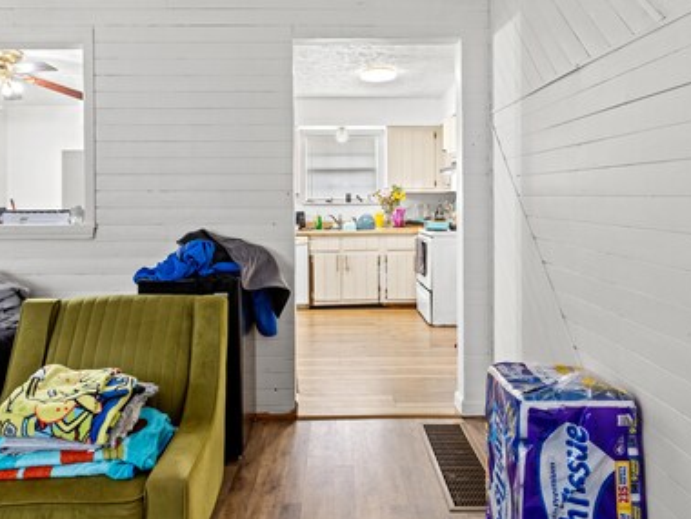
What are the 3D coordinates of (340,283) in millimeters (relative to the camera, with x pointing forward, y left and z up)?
(6608, 57, -252)

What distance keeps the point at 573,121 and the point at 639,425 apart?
3.59ft

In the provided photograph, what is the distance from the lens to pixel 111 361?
7.97 ft

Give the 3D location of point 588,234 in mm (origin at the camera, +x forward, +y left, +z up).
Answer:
(2076, -865, 96)

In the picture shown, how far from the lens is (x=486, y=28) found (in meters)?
3.37

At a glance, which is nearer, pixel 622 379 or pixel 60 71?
pixel 622 379

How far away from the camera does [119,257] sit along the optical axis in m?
3.45

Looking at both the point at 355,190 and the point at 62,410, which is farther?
the point at 355,190

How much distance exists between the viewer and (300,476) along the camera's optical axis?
2770 millimetres

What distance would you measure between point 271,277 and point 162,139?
3.49 feet

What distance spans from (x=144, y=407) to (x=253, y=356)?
1217 mm

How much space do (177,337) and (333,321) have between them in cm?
357

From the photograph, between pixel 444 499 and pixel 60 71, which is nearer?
pixel 444 499

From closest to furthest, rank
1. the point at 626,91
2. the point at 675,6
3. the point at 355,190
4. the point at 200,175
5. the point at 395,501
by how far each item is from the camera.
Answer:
the point at 675,6
the point at 626,91
the point at 395,501
the point at 200,175
the point at 355,190

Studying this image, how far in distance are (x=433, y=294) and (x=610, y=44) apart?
3961 mm

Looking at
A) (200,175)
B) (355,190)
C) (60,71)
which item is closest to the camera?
(200,175)

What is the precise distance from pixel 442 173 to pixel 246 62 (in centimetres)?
410

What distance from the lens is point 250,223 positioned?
11.3ft

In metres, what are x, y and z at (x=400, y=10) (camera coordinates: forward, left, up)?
(3.35, -0.33, 1.50)

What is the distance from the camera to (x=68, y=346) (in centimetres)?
245

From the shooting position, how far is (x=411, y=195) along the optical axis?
7.20 metres

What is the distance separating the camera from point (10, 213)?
3496mm

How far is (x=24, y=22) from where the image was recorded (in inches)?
129
